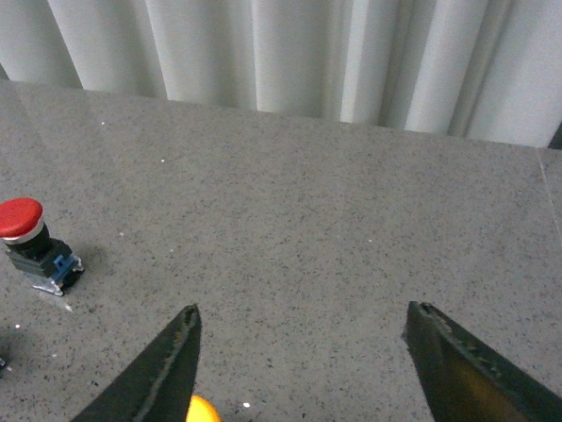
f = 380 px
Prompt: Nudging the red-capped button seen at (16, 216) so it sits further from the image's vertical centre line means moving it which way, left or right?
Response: Left

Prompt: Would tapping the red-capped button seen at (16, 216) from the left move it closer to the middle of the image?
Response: Yes

